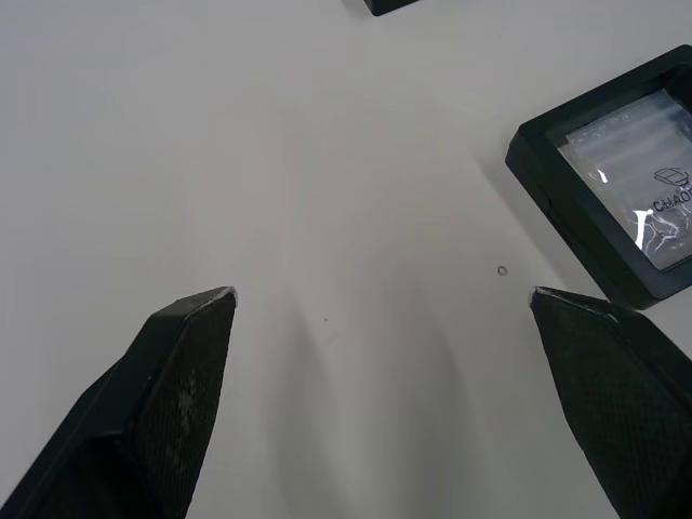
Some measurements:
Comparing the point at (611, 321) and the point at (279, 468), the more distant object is the point at (279, 468).
